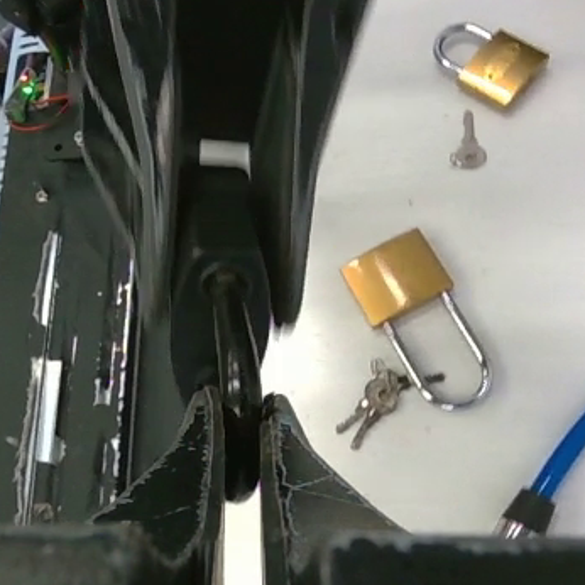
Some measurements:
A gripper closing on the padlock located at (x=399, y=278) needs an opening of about 4.7 cm.
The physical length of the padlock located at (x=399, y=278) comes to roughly 11.2 cm.
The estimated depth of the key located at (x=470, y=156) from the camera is 43.9 cm.
